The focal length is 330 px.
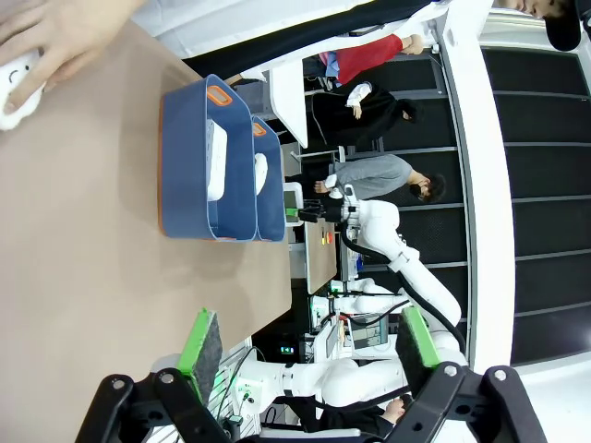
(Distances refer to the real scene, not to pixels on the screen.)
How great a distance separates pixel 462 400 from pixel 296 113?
1.684 meters

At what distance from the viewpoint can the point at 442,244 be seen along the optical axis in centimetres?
401.2

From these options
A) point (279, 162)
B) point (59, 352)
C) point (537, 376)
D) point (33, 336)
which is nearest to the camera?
point (33, 336)

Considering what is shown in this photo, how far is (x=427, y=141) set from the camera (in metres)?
4.077

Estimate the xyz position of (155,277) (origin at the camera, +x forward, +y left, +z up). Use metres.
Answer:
(0.481, 0.215, -0.078)

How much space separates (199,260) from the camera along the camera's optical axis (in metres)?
0.616

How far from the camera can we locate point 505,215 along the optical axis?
3614mm

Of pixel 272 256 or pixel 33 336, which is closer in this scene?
pixel 33 336

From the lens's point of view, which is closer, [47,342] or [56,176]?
[47,342]

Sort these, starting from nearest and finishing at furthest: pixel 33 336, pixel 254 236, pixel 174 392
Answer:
pixel 174 392 < pixel 33 336 < pixel 254 236

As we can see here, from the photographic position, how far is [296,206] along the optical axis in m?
1.068

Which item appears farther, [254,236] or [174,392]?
[254,236]

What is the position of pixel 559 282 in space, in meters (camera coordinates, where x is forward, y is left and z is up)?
(3.363, -3.448, -0.736)

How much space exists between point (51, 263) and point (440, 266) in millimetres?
4316

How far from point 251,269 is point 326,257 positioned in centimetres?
173.4

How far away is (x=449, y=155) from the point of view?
3982mm

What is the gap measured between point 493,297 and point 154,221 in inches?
166.71

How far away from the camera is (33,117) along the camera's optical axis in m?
0.269

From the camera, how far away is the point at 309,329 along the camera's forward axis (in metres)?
2.039

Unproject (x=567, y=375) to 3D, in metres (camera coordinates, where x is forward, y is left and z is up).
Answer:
(3.050, -3.624, -1.980)

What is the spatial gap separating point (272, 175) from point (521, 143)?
4.108 meters

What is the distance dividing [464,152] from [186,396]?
4.490 metres

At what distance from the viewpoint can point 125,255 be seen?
417 mm
